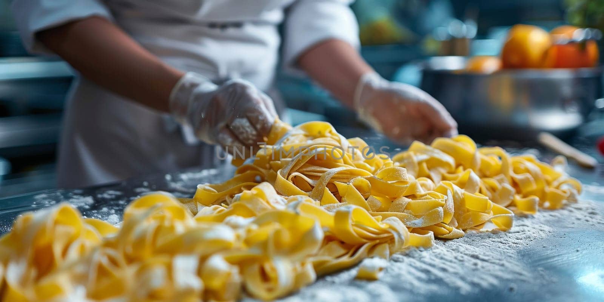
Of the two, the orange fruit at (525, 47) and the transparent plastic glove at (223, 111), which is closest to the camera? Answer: the transparent plastic glove
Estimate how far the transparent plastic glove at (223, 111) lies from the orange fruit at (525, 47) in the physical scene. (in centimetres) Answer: 54.8 cm
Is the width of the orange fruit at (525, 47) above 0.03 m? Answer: yep
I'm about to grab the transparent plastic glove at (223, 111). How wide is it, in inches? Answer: 3.2 in
